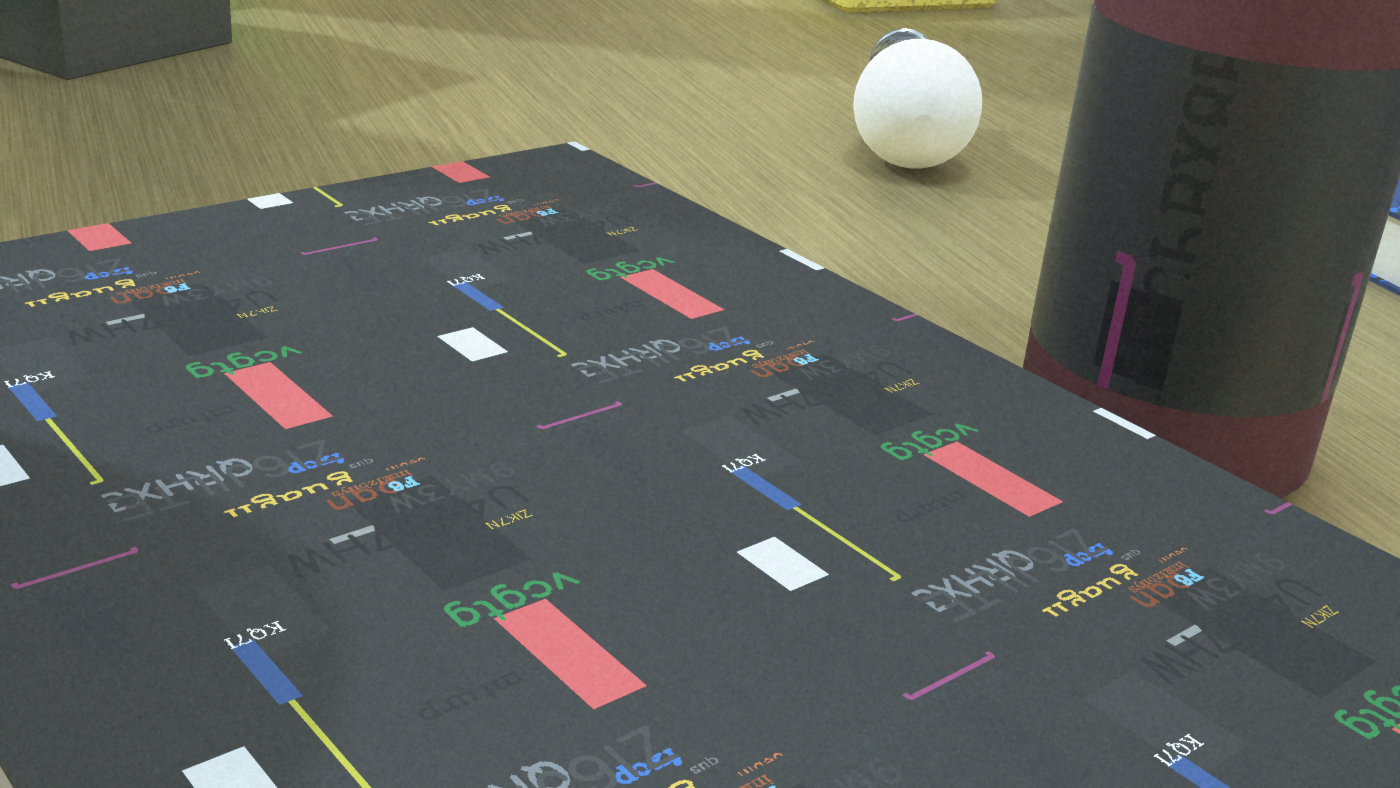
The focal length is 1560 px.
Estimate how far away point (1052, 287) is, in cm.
23.2
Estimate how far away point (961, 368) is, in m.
0.216
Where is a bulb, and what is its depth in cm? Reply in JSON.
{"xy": [916, 100], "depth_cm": 33.5}
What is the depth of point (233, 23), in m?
0.415
